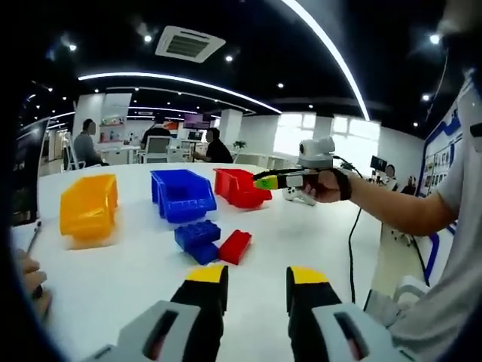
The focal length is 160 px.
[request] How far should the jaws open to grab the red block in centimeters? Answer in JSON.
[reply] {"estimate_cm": 3.4}
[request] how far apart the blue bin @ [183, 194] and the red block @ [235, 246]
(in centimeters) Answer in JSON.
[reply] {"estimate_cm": 25.7}
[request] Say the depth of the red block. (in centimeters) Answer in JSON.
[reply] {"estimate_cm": 22.6}
